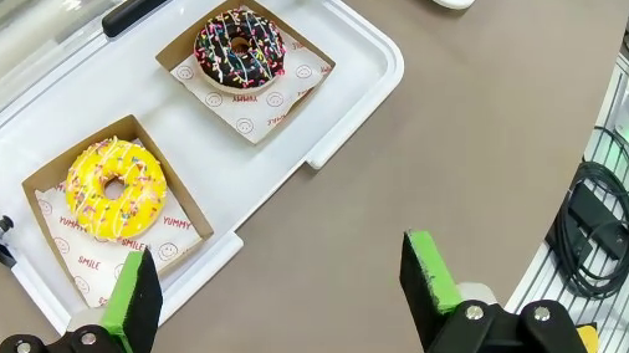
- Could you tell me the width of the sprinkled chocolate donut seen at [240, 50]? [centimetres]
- Approximately 8.7 centimetres.
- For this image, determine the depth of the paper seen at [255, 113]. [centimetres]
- 46.6 centimetres from the camera.
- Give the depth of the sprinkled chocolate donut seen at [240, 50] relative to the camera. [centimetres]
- Roughly 47.4 centimetres from the viewpoint.
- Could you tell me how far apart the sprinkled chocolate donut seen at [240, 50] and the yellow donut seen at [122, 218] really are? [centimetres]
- roughly 21.2 centimetres
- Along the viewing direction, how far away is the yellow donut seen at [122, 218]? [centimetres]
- Approximately 37.1 centimetres.
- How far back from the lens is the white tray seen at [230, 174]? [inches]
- 17.1 inches from the camera.
